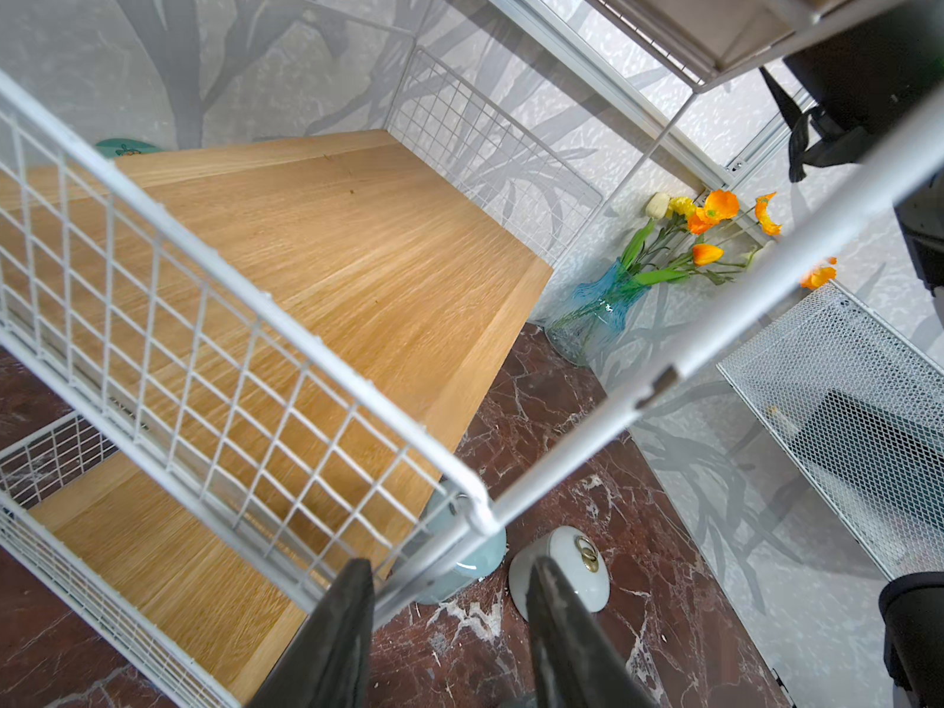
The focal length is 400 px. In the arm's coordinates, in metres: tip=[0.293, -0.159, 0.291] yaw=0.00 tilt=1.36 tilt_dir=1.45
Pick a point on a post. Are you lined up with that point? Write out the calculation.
Post: pixel (561, 454)
Where the gripper would land if lowered vertically: (451, 576)
Offset right in the image: about -0.009 m (as if seen from straight overhead; perspective puts the point's pixel right of the landing spot)
Offset up in the image: about -0.001 m
Image right, in the arm's axes = (cos(yaw), sin(yaw)) = (cos(0.00), sin(0.00)) = (1.000, 0.000)
Image up, in the arm's axes = (-sin(yaw), cos(yaw)) = (0.000, 1.000)
Move = offset right * image right + offset up * image up = -0.009 * (1.000, 0.000) + (-0.001) * (0.000, 1.000) = (-0.009, -0.001) m
Target = tip + move = (0.293, -0.159) + (-0.009, -0.001) = (0.284, -0.160) m
Length of the move = sqrt((-0.009)^2 + (-0.001)^2) = 0.009 m
Lined up (within 0.02 m)? 0.009 < 0.02, so yes
